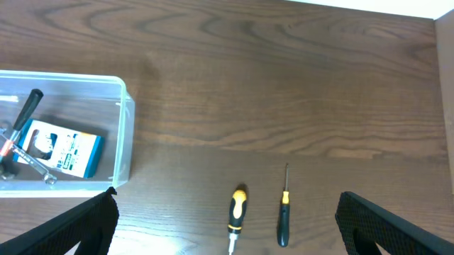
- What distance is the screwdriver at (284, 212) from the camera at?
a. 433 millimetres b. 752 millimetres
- a. 433 millimetres
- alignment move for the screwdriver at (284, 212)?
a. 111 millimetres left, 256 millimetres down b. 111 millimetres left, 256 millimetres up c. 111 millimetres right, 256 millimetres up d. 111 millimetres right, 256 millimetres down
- d. 111 millimetres right, 256 millimetres down
